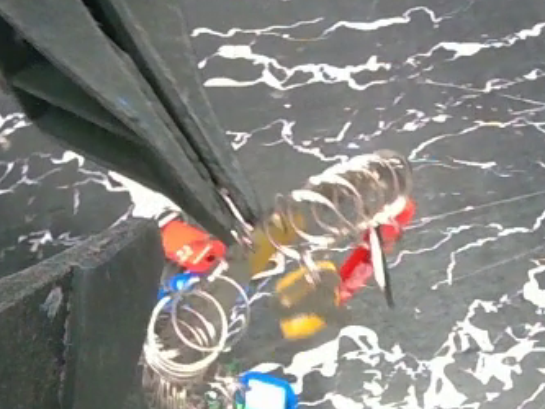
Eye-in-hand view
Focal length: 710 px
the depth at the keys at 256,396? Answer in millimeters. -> Approximately 352 millimeters
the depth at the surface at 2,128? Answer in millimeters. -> Approximately 459 millimeters
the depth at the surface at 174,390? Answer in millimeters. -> Approximately 222 millimeters
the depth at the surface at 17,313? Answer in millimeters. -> Approximately 100 millimeters
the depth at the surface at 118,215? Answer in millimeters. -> Approximately 429 millimeters
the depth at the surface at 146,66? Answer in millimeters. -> Approximately 192 millimeters
